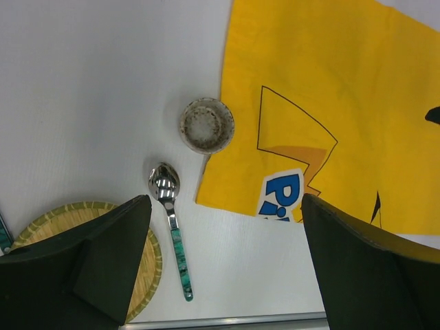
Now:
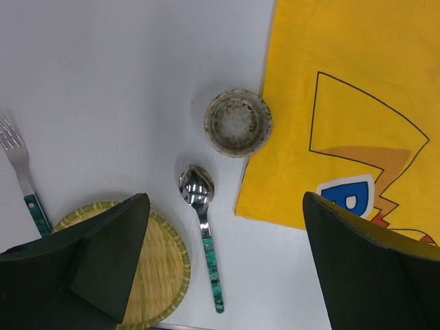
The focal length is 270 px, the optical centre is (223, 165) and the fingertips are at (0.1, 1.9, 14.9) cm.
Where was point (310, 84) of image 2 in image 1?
[256, 95]
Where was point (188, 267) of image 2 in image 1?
[160, 258]
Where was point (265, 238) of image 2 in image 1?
[223, 226]
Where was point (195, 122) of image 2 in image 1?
[164, 127]
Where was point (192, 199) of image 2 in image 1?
[161, 193]
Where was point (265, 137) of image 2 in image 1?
[229, 136]
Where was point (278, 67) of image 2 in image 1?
[232, 81]
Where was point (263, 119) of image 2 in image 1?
[226, 123]
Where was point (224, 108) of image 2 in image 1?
[192, 115]
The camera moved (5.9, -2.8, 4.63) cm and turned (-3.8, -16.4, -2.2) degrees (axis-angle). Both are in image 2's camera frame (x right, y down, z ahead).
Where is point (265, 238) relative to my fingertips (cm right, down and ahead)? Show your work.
In image 1: (223, 226)
Lens distortion: small
Corrected for the turn = (223, 226) rotated by (3.8, 16.4, 2.2) degrees = (300, 211)
Disparity in x = 300 - 265 = 35 px
Pixels from centre = 300 - 223 = 77 px
Depth = (focal length · move right - pixels from centre · move ahead) / disparity = (270 · 5.9 - 77 · 4.63) / 35 = (1593 - 356.51) / 35 = 1236.49 / 35 = 35.3 cm
Right of the camera = (x - centre x) · depth / focal length = (265 - 223) · 35.3 / 270 = 5.5 cm
Down from the camera = (y - centre y) · depth / focal length = (238 - 165) · 35.3 / 270 = 9.5 cm
Offset = (right, down, depth) - fingertips = (5.5, 9.5, 35.3) - (0.1, 1.9, 14.9) = (5.4, 7.6, 20.4) cm
Would closing now pinch that exact spot? no
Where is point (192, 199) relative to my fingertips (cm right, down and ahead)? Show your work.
In image 1: (161, 193)
Lens distortion: small
Corrected for the turn = (161, 193) rotated by (3.8, 16.4, 2.2) degrees = (239, 174)
Disparity in x = 239 - 192 = 47 px
Pixels from centre = 239 - 223 = 16 px
Depth = (focal length · move right - pixels from centre · move ahead) / disparity = (270 · 5.9 - 16 · 4.63) / 47 = (1593 - 74.08) / 47 = 1518.92 / 47 = 32.3 cm
Right of the camera = (x - centre x) · depth / focal length = (192 - 223) · 32.3 / 270 = -3.7 cm
Down from the camera = (y - centre y) · depth / focal length = (199 - 165) · 32.3 / 270 = 4.1 cm
Offset = (right, down, depth) - fingertips = (-3.7, 4.1, 32.3) - (0.1, 1.9, 14.9) = (-3.8, 2.2, 17.4) cm
Would closing now pinch that exact spot? no
